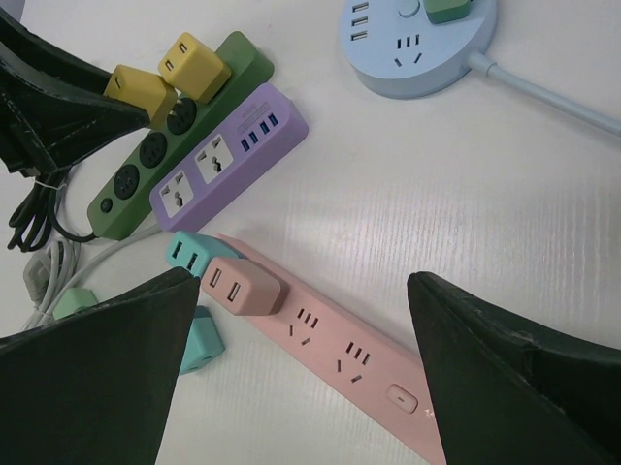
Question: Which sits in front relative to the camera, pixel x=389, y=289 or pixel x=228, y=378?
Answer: pixel x=389, y=289

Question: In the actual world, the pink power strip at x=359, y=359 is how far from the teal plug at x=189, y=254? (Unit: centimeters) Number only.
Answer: 13.3

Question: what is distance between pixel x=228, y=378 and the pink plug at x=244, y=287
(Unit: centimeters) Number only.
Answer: 12.2

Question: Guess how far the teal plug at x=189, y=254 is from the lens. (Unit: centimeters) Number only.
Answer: 26.1

